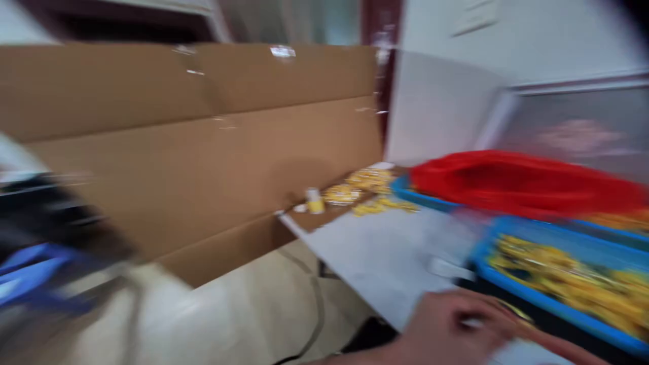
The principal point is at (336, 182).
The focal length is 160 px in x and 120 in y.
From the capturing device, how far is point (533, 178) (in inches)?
15.52

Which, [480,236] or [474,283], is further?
[480,236]

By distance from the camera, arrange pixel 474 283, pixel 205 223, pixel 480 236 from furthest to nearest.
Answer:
1. pixel 205 223
2. pixel 480 236
3. pixel 474 283

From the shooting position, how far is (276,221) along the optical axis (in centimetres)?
49.6

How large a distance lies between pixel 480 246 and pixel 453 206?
14.4 centimetres

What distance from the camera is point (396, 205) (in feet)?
1.59

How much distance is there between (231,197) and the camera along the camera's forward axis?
42.7 cm

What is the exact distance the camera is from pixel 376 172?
0.53 meters

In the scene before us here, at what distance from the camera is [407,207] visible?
471mm

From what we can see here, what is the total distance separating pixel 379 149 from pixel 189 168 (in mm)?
693

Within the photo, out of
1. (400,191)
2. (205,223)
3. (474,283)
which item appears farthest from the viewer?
(400,191)

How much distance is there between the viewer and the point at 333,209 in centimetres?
49.4

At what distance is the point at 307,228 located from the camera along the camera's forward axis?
44.0 centimetres

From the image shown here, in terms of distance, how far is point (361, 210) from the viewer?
1.571ft

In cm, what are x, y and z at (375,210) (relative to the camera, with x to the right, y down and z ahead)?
(11.5, 10.7, 47.2)

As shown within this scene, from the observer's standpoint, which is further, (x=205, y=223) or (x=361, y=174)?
(x=361, y=174)

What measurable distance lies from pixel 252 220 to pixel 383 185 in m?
0.43

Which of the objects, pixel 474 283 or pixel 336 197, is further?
pixel 336 197

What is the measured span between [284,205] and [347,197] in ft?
0.66

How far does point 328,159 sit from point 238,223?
1.285 ft

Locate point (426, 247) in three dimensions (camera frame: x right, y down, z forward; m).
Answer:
(0.195, 0.184, 0.348)

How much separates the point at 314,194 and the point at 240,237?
27.6 cm

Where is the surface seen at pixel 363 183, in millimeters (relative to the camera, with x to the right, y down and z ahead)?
(93, 2, 541)
